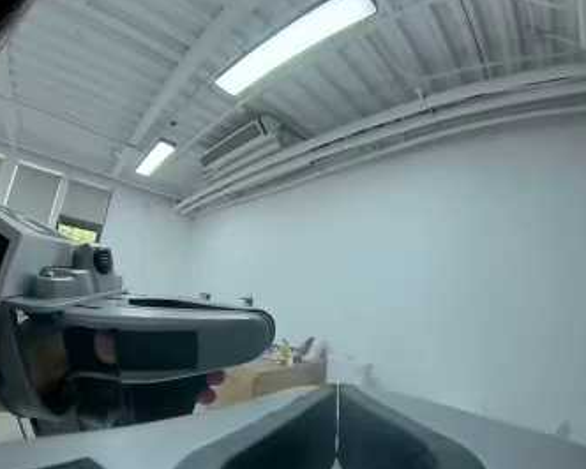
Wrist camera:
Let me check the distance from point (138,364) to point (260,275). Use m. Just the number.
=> 3.11
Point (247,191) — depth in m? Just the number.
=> 3.69
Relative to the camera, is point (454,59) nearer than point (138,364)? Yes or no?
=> No.
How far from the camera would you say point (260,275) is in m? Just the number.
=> 3.18
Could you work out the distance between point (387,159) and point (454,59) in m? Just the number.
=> 1.00
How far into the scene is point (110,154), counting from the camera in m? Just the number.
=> 3.51
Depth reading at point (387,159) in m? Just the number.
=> 2.25
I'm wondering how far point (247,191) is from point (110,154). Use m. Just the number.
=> 2.09
